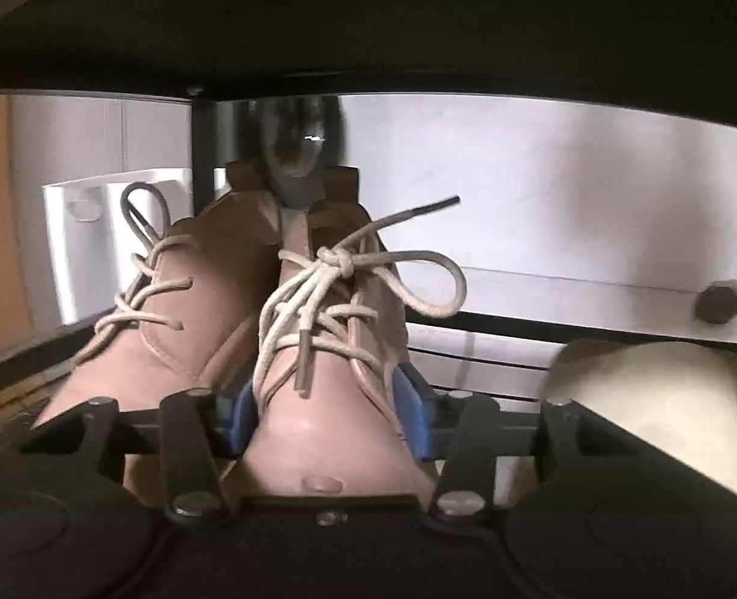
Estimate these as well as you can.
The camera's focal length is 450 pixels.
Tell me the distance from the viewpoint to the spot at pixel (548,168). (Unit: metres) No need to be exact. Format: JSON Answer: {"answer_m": 1.3}
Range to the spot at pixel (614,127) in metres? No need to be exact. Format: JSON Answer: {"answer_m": 1.2}
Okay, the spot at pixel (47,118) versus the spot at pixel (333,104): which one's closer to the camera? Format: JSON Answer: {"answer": "spot at pixel (47,118)"}
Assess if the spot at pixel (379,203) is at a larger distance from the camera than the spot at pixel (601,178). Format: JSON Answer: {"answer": true}
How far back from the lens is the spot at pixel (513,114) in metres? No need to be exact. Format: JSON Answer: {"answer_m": 1.4}
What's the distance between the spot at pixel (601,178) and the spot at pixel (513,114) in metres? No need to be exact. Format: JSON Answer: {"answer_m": 0.4}
